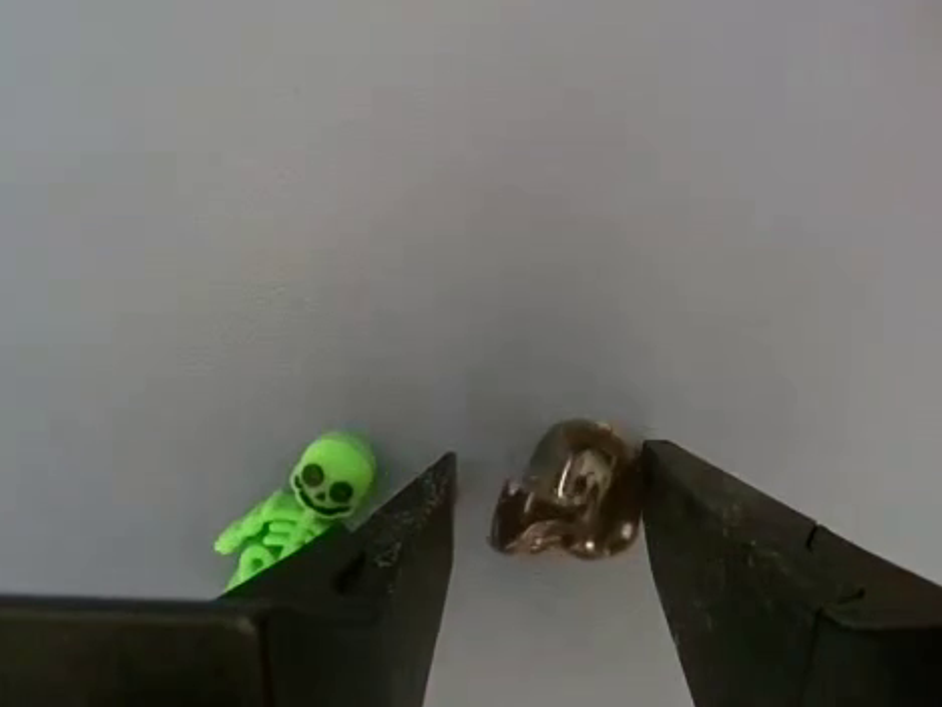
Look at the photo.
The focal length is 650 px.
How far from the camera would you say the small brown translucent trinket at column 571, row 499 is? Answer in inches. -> 3.8 in
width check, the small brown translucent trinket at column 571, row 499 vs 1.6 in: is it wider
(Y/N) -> N
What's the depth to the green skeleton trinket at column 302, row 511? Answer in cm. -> 9.7 cm
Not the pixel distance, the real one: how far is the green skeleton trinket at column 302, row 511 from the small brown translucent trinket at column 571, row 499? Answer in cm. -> 4.0 cm
